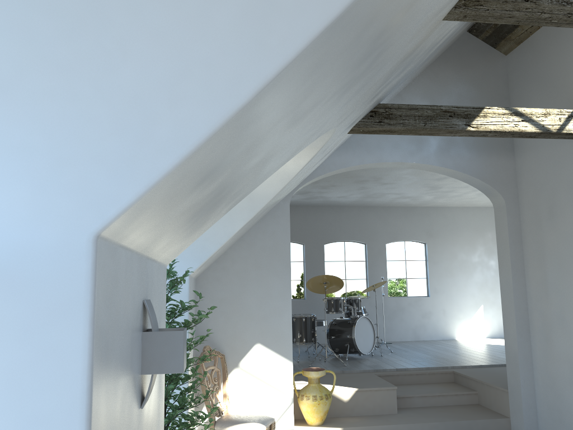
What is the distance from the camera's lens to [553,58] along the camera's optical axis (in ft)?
17.3

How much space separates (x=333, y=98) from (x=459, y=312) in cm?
1007

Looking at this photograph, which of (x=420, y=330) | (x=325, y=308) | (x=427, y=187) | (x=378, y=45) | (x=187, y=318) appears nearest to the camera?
(x=378, y=45)

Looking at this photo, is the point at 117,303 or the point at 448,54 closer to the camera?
the point at 117,303

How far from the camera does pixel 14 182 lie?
95cm

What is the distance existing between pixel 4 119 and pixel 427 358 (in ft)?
26.6

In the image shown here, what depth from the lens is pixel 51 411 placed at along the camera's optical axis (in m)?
0.90

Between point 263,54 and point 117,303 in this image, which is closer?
point 263,54

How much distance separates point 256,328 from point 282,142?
3730mm

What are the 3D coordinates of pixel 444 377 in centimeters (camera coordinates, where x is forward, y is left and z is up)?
(711, -226, -233)

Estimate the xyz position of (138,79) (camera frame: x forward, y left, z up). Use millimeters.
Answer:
(967, 288, 264)

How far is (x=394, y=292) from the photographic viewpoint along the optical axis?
35.8 feet

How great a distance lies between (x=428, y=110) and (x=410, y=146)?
51.1 inches

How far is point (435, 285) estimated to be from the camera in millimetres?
10964

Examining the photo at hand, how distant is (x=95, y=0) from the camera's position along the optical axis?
3.03 ft

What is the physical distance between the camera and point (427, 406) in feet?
20.9

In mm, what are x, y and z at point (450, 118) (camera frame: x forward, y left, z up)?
(4532, -1500, 882)

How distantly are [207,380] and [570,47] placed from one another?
4.89 m

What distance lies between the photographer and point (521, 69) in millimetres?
5840

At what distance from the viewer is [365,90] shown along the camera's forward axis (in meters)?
2.62

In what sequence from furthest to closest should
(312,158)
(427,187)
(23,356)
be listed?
1. (427,187)
2. (312,158)
3. (23,356)

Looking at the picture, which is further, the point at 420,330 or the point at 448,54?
the point at 420,330

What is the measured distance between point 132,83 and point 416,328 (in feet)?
34.9
